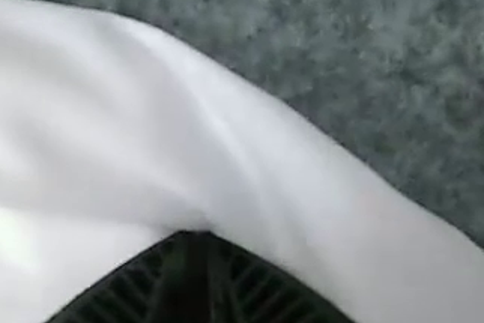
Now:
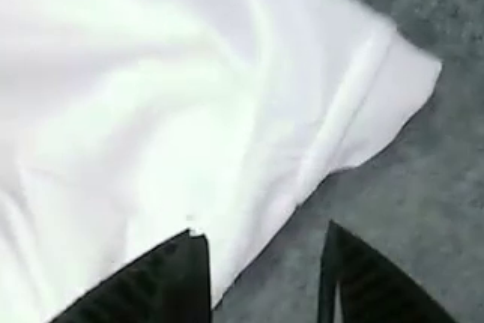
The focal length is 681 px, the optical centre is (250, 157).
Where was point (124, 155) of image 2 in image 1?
out of view
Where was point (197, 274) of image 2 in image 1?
on the gripper
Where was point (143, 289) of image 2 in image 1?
on the gripper
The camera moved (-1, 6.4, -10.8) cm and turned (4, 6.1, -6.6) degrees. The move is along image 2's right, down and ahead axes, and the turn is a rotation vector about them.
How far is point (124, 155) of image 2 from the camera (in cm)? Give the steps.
Same point in image 1: out of view, so can't triangulate
Depth by eye ≈ 22.8 cm
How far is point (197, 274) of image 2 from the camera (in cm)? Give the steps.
Same point in image 1: it moves with the camera, so can't triangulate
Depth by eye ≈ 12.6 cm
